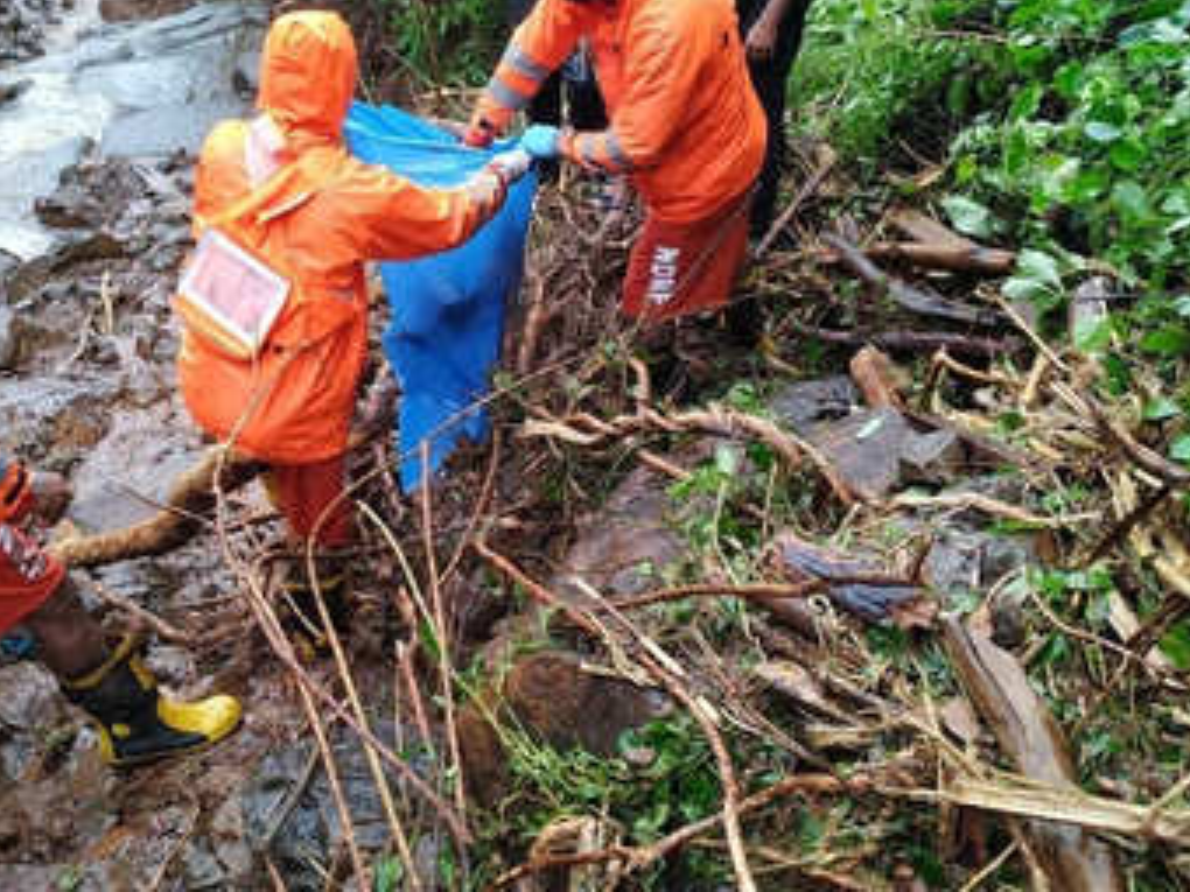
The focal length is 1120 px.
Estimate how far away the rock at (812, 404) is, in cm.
337.9
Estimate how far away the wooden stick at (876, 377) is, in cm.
329.3
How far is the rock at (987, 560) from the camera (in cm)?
232.2
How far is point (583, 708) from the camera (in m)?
2.445
